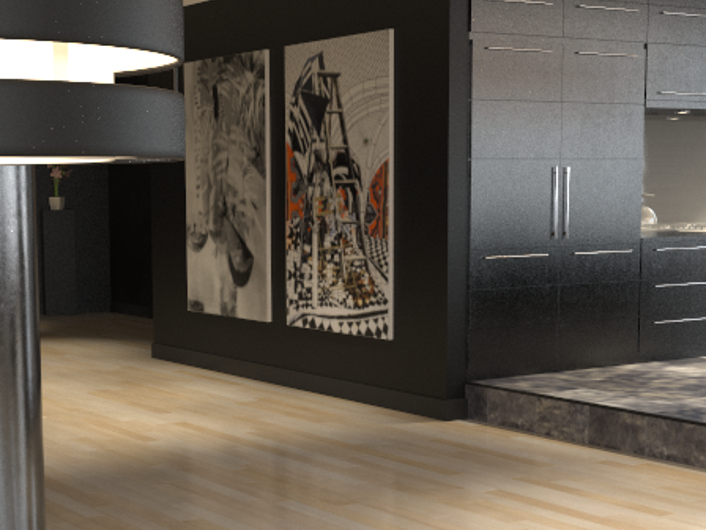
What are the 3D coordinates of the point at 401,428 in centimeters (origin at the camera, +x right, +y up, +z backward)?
(27, -94, -797)

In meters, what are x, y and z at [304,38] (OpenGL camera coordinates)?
(-0.32, 1.48, -9.30)

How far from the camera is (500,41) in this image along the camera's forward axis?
8.30 metres

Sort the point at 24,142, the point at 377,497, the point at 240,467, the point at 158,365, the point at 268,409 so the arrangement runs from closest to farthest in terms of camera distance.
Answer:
the point at 24,142, the point at 377,497, the point at 240,467, the point at 268,409, the point at 158,365

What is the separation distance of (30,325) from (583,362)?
5.48 m

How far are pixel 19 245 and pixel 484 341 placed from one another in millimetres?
4823

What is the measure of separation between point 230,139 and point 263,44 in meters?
0.75

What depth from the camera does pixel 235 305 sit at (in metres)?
10.1

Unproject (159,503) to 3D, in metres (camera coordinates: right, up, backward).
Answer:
(-0.85, -1.05, -6.03)

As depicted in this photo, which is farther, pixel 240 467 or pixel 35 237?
pixel 240 467

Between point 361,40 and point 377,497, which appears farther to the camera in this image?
point 361,40

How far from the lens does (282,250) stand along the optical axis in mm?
9612

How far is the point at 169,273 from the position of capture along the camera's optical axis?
36.0ft

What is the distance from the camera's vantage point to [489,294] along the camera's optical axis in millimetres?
8342

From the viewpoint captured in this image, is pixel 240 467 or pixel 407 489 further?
pixel 240 467

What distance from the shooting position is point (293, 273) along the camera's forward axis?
9.44 metres

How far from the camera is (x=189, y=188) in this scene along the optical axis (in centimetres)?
1058

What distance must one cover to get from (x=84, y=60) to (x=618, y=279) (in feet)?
25.9

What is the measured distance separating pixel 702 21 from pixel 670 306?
184 centimetres

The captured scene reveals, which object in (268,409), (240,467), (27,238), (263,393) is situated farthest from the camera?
(263,393)

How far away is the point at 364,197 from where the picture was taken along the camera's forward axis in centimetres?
876

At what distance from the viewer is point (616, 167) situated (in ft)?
29.2

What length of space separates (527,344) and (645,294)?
3.42 feet
